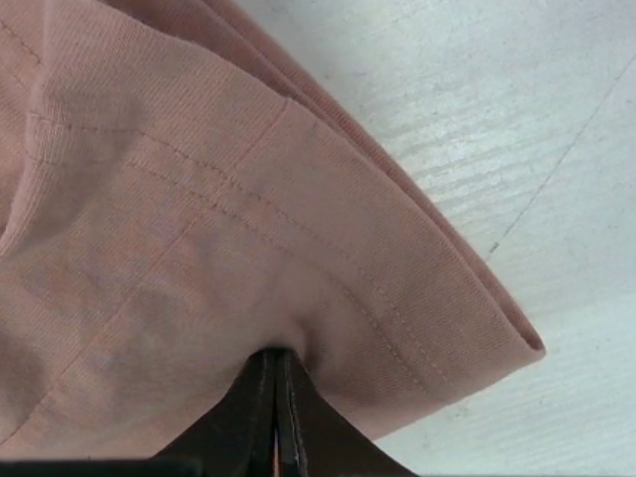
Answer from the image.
> Can you estimate how far the point at (130,122) is from the point at (277,369)?
(1) 3.5 cm
(2) 6.1 cm
2
> What's the range from the camera to the point at (281,403)?
(1) 10.6 cm
(2) 2.7 cm
(3) 5.4 cm
(4) 1.4 cm
1
> What's the camera's distance to the point at (277,369)?
(1) 52.6 cm
(2) 25.9 cm
(3) 12.8 cm
(4) 106.5 cm
3
> i need the depth for the point at (226,37)
(1) 25.3 cm
(2) 17.2 cm
(3) 11.7 cm
3
> Distance of the point at (281,403) relative to the point at (17,345)?
(1) 3.9 cm
(2) 7.3 cm
(3) 25.7 cm
(4) 13.7 cm
2
> Find the distance between the point at (17,345) and the camera.
(1) 13.6 cm
(2) 2.3 cm
(3) 4.1 cm
(4) 7.5 cm
1
> Estimate the camera's range to the point at (130,122).
(1) 11.8 cm
(2) 23.0 cm
1
> Would the point at (286,300) be more than 30 cm from the camera in this shot?
(1) No
(2) Yes
1
